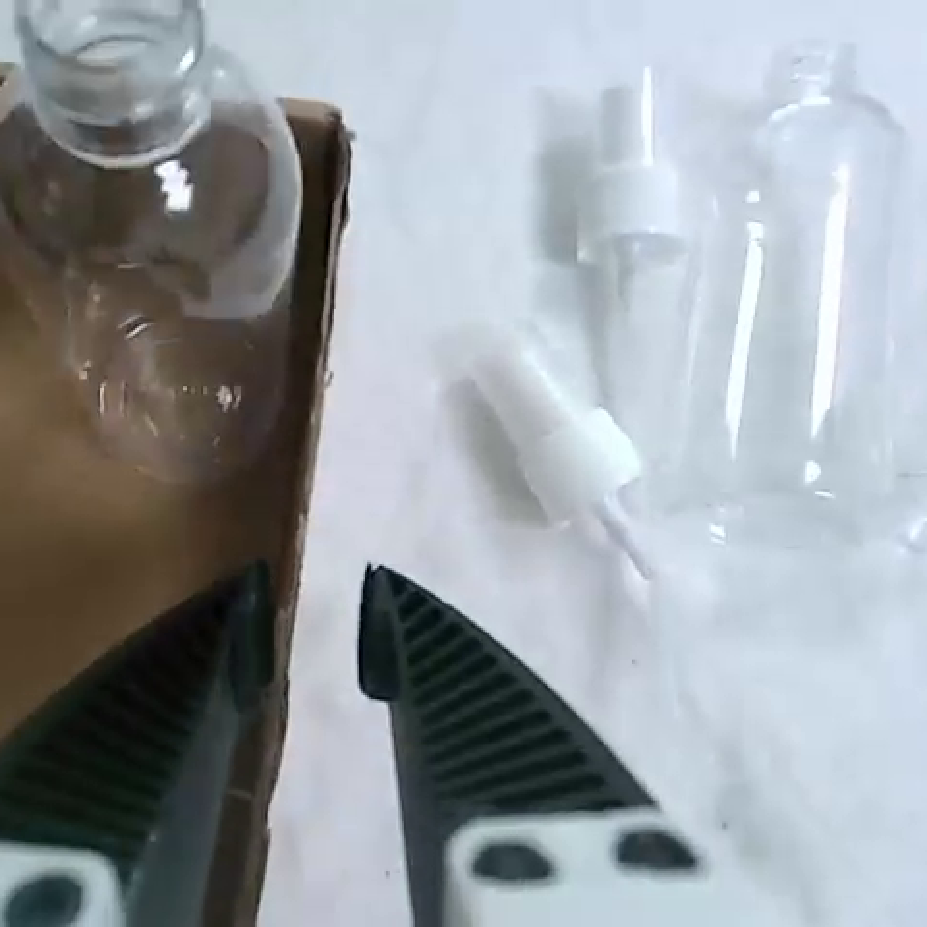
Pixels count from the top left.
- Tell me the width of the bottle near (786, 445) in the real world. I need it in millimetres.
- About 44 mm across.
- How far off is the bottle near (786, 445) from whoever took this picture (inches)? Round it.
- It's 8 in away.
